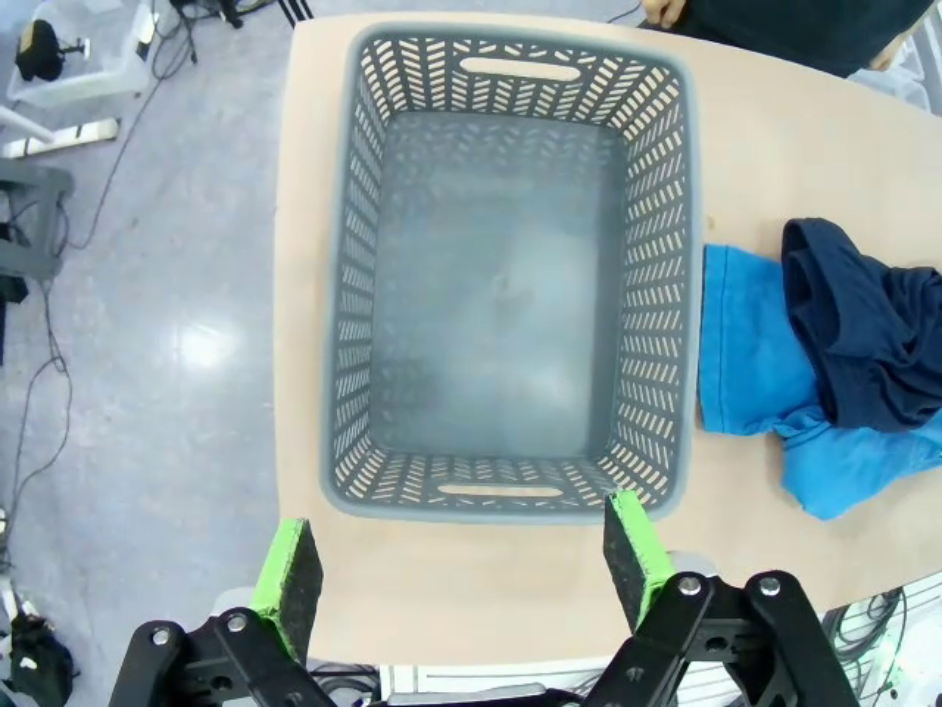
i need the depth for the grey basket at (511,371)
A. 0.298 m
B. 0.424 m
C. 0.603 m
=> B
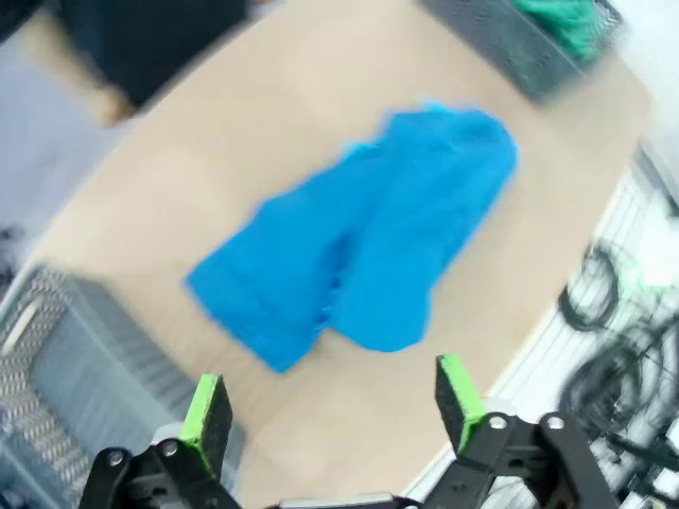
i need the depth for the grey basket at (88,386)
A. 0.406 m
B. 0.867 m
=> A
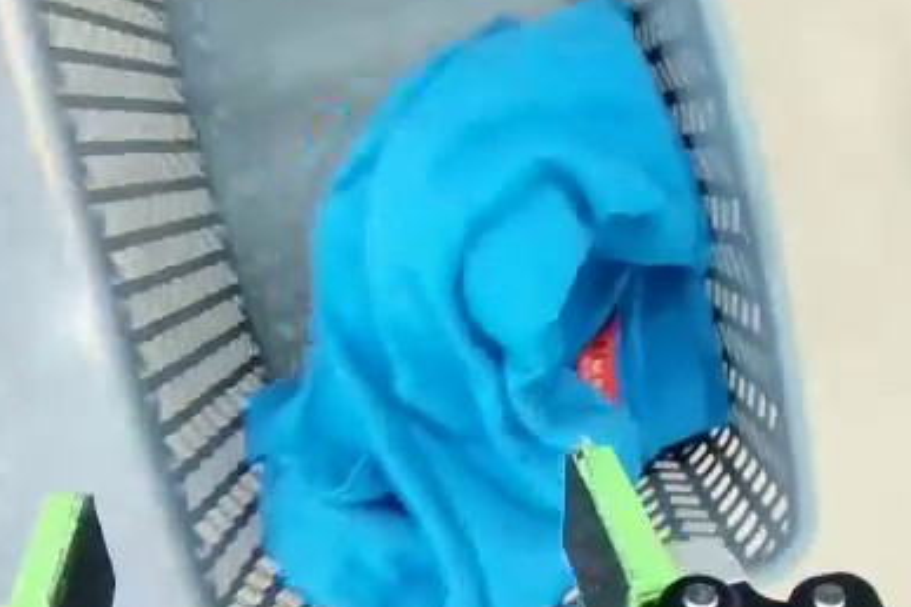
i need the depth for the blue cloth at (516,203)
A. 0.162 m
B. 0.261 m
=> B
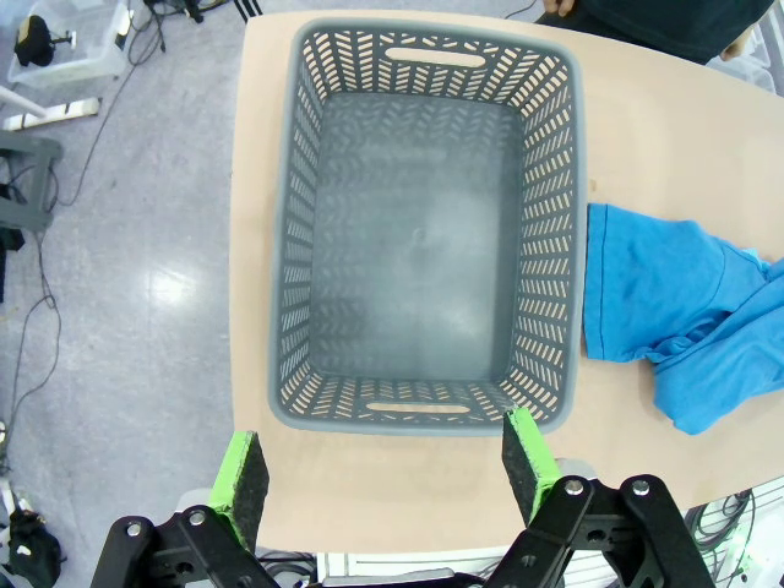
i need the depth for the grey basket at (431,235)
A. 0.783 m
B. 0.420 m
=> B
